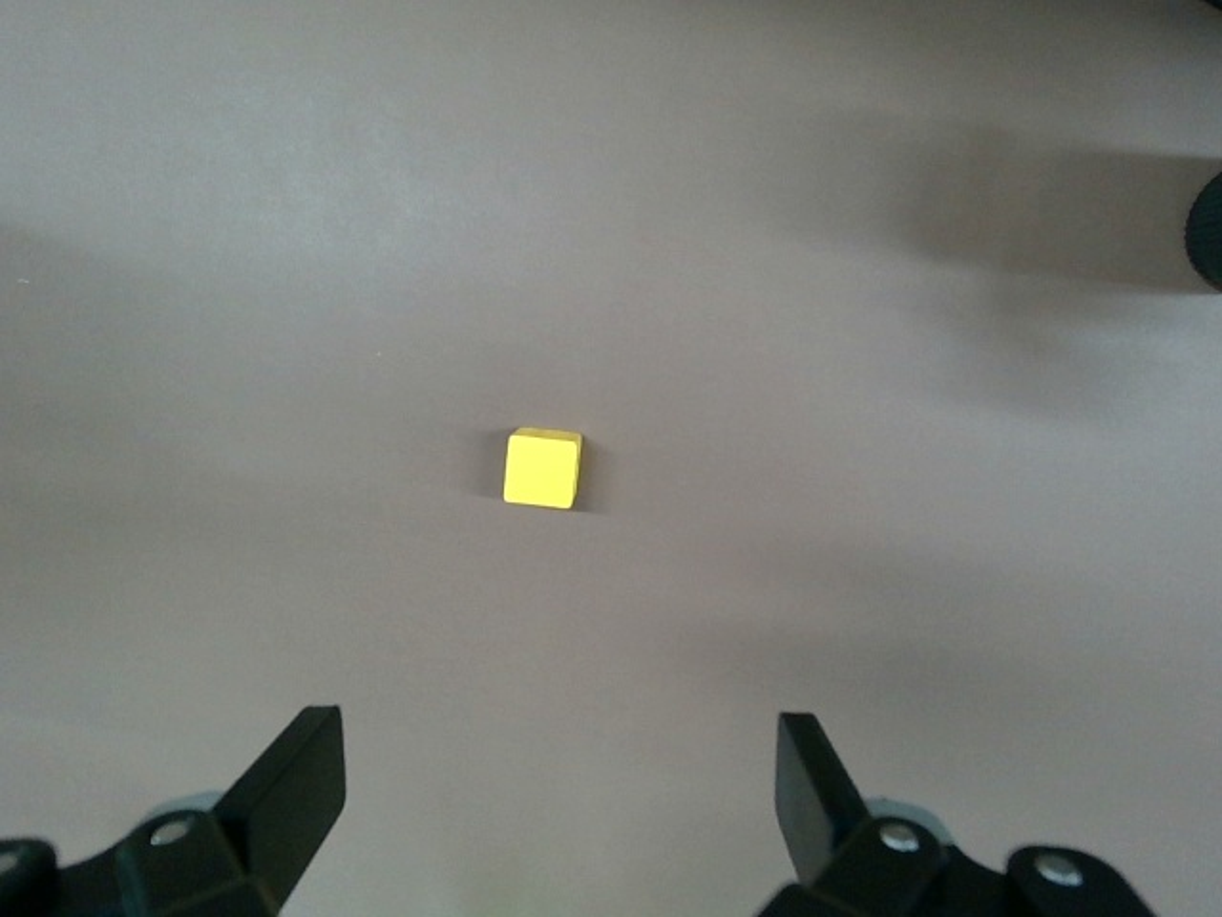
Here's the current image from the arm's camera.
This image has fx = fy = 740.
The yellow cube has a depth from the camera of 0.53 metres.
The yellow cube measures 0.05 metres across.
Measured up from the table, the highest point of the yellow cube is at 0.05 metres.
